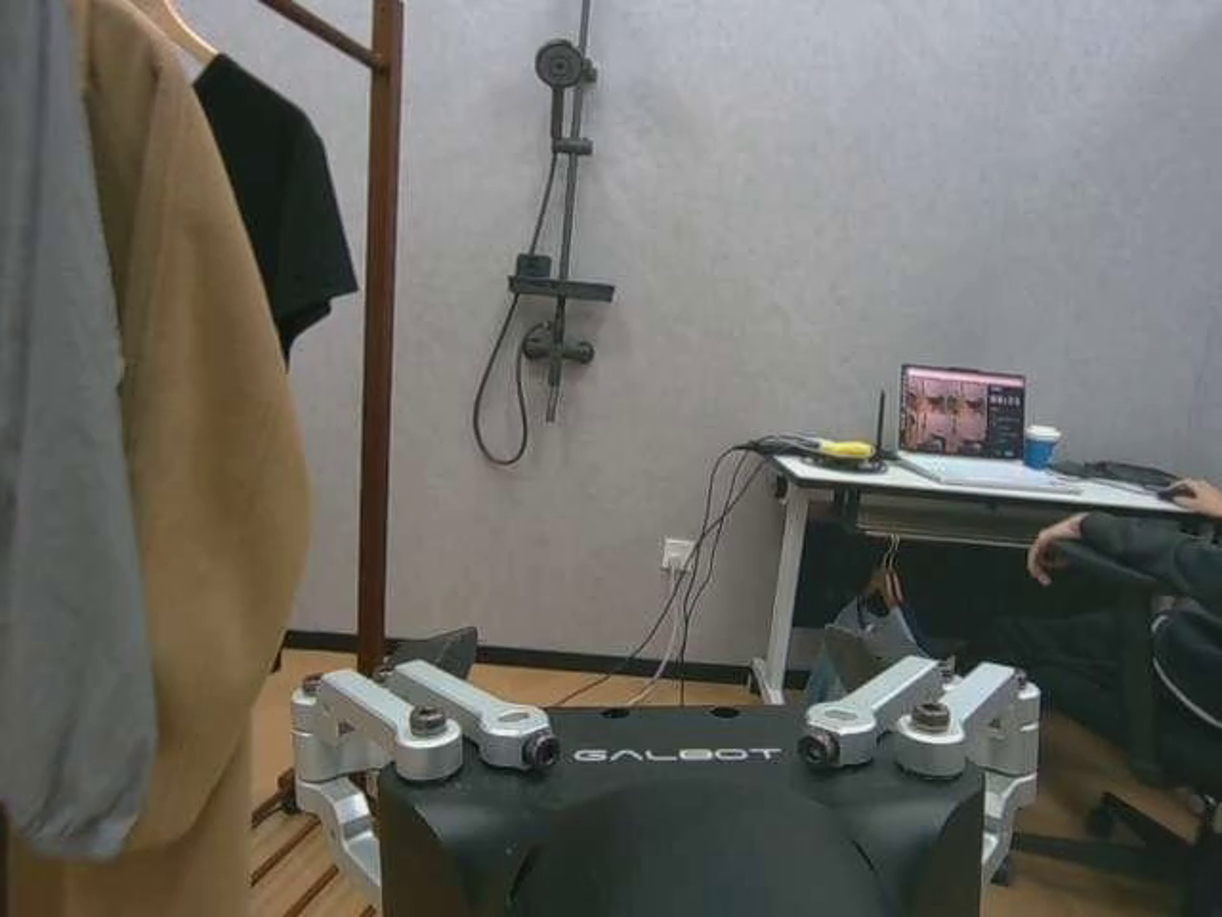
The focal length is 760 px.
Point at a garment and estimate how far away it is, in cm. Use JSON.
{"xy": [79, 715], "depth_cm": 56.4}
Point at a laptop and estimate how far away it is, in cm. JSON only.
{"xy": [961, 415], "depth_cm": 195.5}
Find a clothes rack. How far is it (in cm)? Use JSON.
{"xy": [384, 58], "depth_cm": 118.4}
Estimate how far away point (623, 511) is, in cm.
218.4
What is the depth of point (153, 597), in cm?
58.8
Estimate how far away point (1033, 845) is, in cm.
156.4
